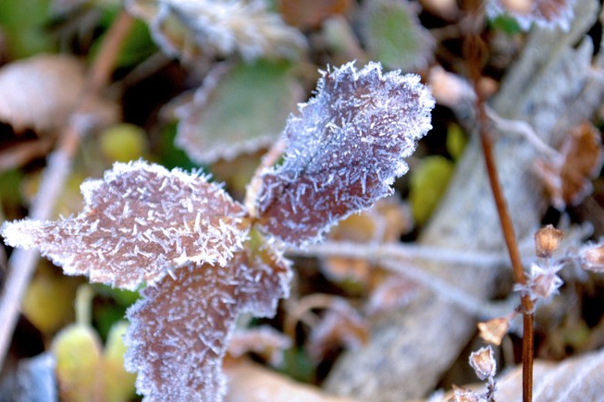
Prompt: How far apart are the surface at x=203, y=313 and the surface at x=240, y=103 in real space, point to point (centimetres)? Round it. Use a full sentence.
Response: The segment joining the surface at x=203, y=313 and the surface at x=240, y=103 has a length of 5 cm.

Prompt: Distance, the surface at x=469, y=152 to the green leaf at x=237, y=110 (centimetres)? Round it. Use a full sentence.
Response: Measured point to point, the surface at x=469, y=152 and the green leaf at x=237, y=110 are 3 cm apart.

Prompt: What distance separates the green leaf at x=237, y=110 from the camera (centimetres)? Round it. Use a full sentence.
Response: Relative to the camera, the green leaf at x=237, y=110 sits at a depth of 14 cm.

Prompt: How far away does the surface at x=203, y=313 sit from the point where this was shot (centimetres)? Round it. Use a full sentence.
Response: The estimated depth of the surface at x=203, y=313 from the camera is 10 cm.

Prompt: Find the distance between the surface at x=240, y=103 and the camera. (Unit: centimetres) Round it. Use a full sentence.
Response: The depth of the surface at x=240, y=103 is 14 cm.

